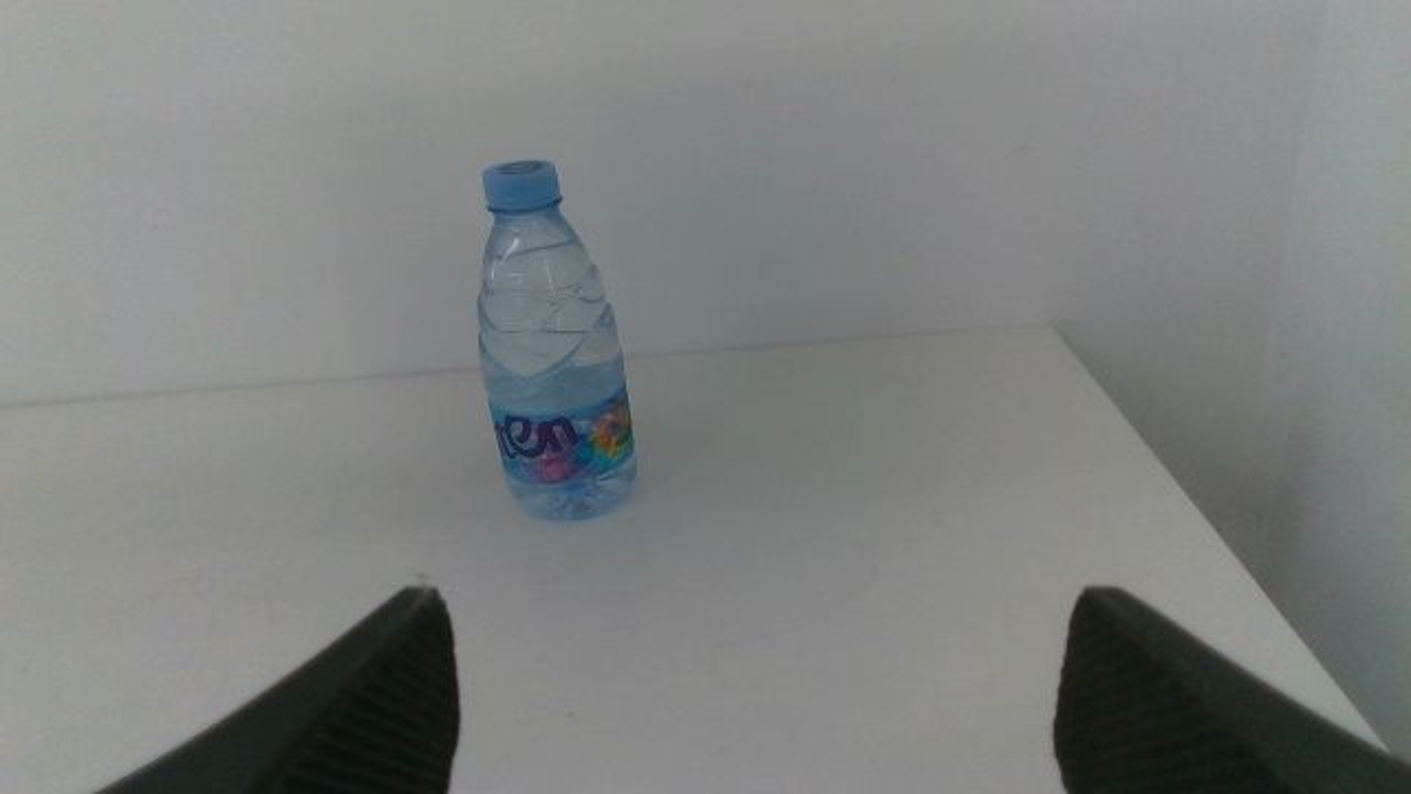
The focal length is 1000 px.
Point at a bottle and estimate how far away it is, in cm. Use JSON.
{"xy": [552, 353], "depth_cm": 44.3}
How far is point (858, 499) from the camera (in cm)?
48.7
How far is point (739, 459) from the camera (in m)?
0.528
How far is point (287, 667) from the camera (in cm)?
39.7
